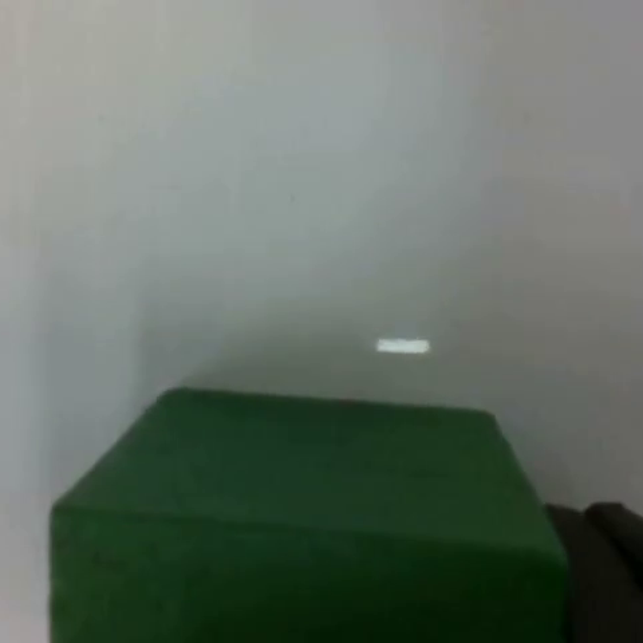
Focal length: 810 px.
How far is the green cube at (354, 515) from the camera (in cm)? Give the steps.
Actual size ~ 5.4 cm
Edge pixels: (51, 515), (545, 515)
Size in the image = 545 - 51 = 494 px
Distance from the camera = focal length * actual size / size in the image = 810 * 5.4 / 494 = 8.9 cm
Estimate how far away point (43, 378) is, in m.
0.13
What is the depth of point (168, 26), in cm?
12.3
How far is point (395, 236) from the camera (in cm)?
12.2
